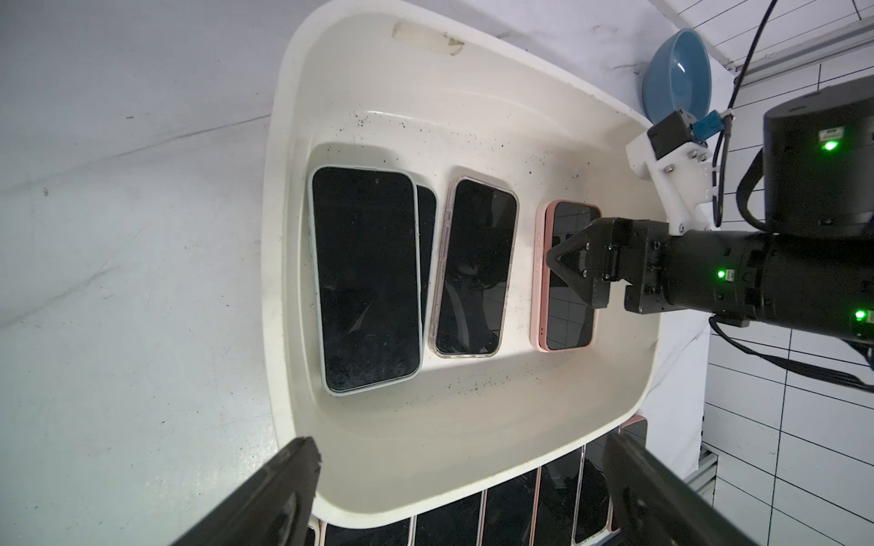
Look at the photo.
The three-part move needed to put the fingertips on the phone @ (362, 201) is 6.0 centimetres to the left, 3.3 centimetres up and 15.0 centimetres forward.
